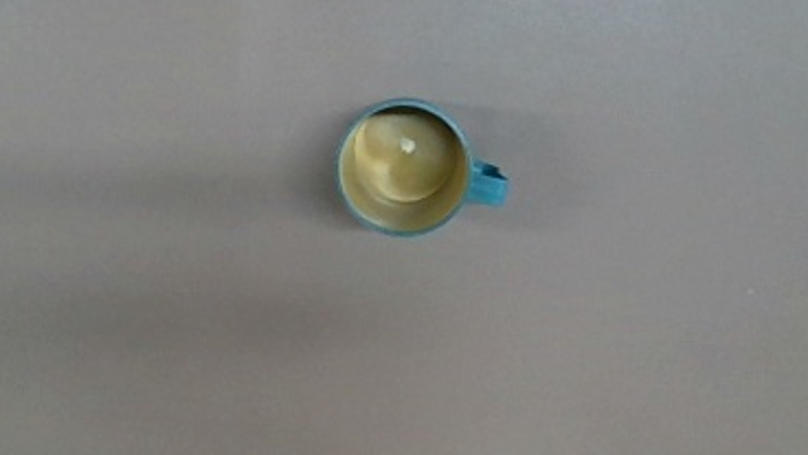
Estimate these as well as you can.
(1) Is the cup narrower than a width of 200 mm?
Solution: yes
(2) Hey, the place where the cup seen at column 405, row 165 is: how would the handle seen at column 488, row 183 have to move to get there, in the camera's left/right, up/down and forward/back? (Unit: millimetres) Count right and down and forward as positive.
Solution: -57, -13, 18
